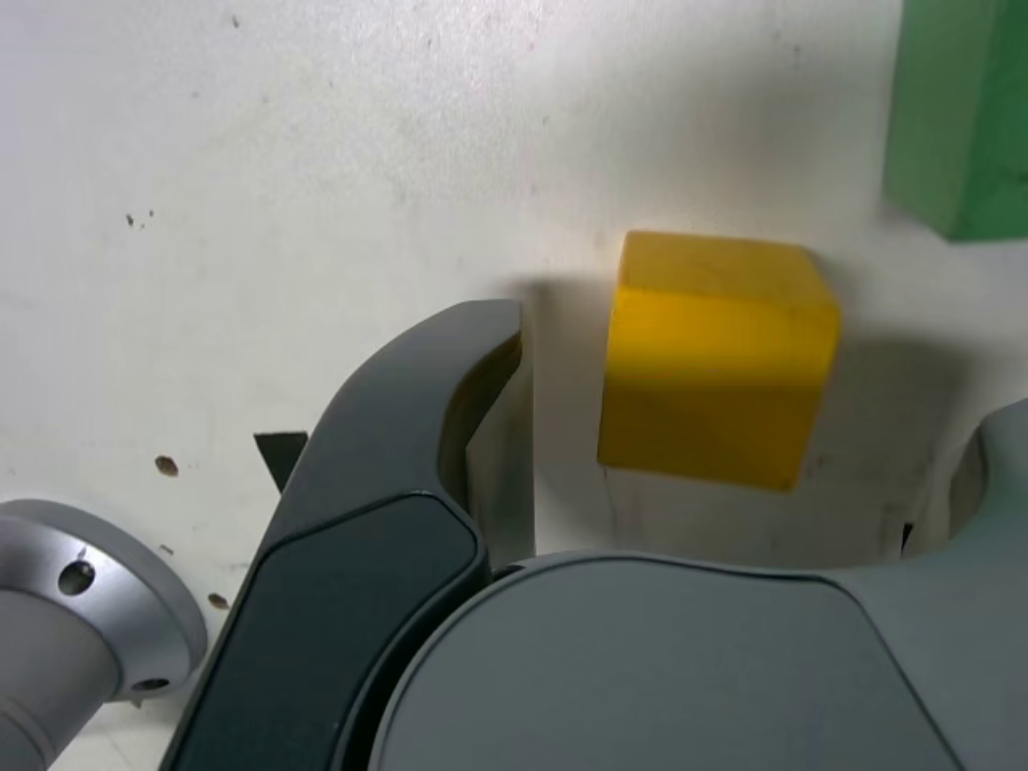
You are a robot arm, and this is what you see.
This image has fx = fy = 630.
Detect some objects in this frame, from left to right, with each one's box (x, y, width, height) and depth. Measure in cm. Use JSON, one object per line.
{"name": "yellow block", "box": [598, 231, 242, 259], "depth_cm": 11.5}
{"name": "green block", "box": [885, 0, 143, 241], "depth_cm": 9.6}

